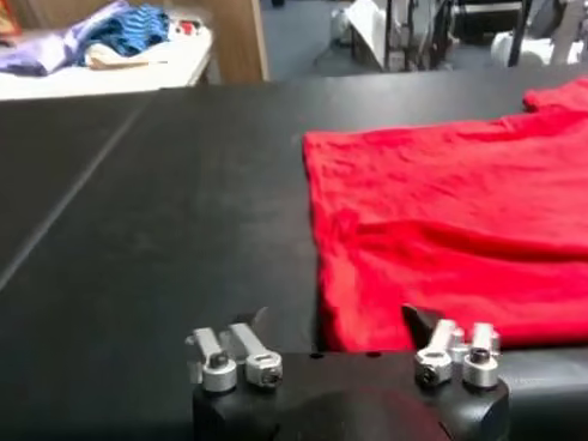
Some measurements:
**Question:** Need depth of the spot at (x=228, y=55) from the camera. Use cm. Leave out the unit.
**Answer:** 118.6

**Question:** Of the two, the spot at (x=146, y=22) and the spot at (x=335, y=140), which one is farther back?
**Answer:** spot at (x=146, y=22)

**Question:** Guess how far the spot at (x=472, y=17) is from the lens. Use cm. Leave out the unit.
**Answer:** 341.0

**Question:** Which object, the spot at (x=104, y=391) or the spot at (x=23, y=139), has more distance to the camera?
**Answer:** spot at (x=23, y=139)

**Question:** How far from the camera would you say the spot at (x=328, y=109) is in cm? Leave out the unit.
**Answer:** 57.7

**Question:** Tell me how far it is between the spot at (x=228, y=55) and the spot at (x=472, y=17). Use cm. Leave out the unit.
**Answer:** 313.6

